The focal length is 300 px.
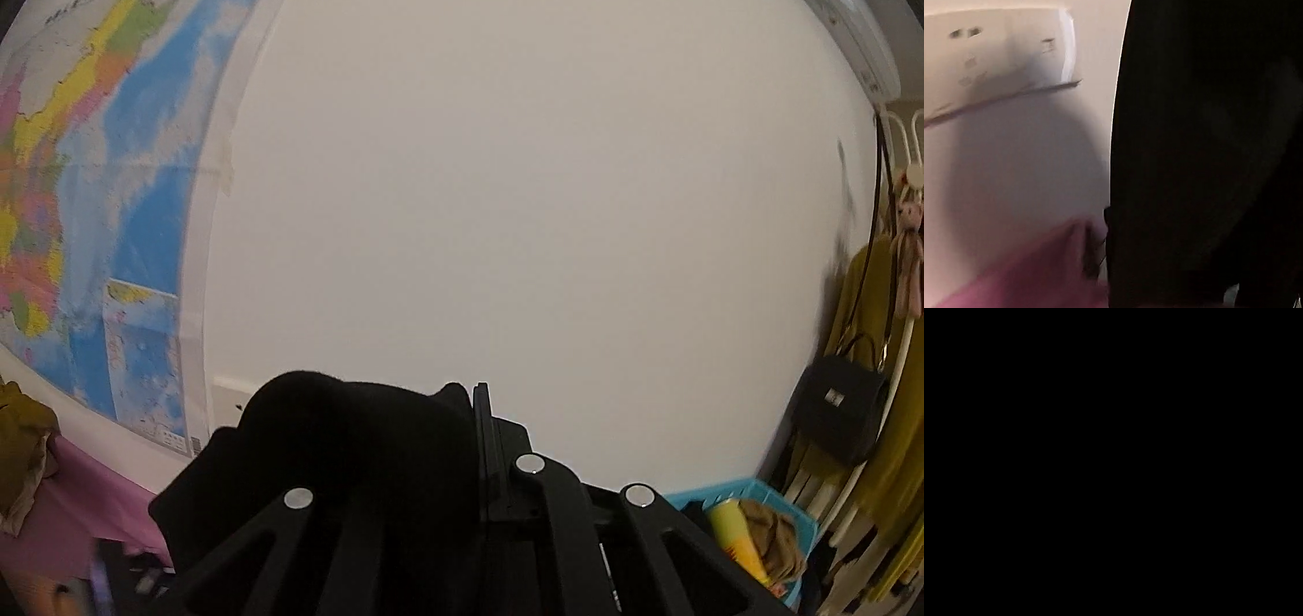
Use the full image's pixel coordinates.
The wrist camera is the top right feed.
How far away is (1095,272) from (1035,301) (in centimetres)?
8.4

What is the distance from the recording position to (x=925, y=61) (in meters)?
0.197

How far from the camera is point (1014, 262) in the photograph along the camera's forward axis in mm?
270

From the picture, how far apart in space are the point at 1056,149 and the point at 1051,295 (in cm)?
15.7

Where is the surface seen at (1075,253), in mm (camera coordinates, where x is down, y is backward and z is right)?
(109, -315, -43)

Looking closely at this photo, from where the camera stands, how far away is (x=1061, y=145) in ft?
1.071

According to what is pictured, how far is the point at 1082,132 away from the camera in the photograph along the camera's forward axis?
1.150 feet

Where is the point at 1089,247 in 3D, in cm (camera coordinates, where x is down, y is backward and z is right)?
(10.9, -33.6, -2.8)

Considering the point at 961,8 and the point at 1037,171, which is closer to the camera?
the point at 961,8

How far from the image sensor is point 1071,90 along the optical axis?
329mm

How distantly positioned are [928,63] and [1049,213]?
8.07 inches

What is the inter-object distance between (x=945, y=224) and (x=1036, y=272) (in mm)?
110

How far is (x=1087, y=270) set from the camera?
0.315 metres

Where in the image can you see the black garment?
(1238, 116)

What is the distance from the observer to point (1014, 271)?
0.264 meters

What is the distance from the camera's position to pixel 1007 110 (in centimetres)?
26.8

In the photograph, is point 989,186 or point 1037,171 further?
point 1037,171

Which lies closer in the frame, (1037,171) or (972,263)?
(972,263)
